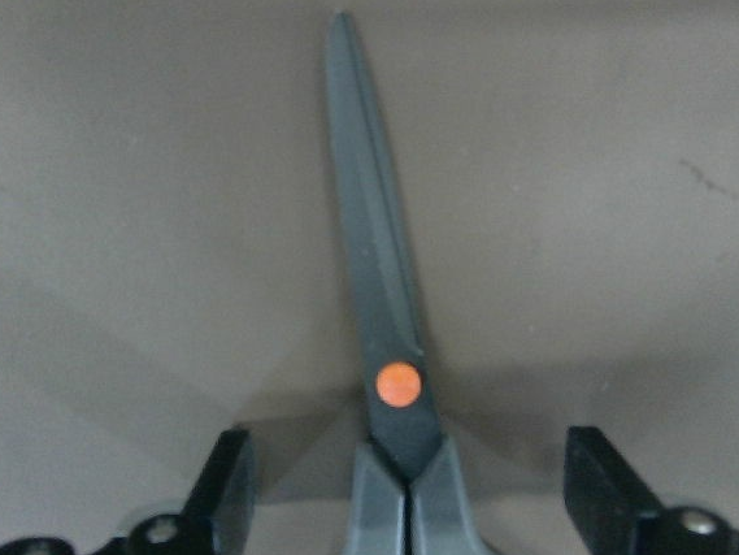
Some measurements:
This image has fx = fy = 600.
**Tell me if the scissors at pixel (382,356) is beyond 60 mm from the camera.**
yep

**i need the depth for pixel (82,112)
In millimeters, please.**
approximately 133 mm

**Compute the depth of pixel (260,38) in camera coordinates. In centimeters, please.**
approximately 13.2 cm

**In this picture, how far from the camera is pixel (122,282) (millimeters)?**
approximately 139 mm

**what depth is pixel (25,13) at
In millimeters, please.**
approximately 130 mm

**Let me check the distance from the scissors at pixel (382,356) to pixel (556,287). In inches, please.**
approximately 1.8 in

